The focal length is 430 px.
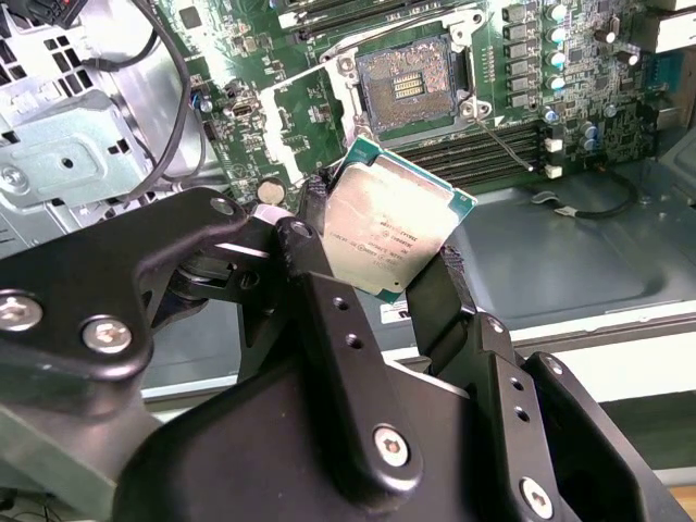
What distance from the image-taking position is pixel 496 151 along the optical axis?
303 millimetres

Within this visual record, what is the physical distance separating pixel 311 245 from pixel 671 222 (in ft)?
0.784

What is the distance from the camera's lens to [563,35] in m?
0.257

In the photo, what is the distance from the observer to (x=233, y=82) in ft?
0.925

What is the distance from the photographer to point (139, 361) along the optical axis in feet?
0.203

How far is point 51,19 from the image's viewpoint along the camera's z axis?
0.606 feet

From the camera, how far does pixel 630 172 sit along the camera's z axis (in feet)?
0.968

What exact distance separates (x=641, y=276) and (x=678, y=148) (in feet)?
0.281

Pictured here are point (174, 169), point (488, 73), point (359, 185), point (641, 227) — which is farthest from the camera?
point (174, 169)

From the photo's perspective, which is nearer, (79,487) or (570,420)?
(79,487)

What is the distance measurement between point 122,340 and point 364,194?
0.300 feet

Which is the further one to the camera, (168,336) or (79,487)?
(168,336)

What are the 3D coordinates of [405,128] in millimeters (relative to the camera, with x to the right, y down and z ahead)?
(40, -90, 296)

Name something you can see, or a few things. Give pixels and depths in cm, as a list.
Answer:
- cpu cover (307,112): 29.3 cm

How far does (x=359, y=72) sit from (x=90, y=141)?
0.528ft

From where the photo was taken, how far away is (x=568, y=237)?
26.7cm

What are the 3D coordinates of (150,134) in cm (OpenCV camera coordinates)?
(-14.6, -9.3, 31.8)

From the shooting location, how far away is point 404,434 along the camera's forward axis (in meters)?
0.065
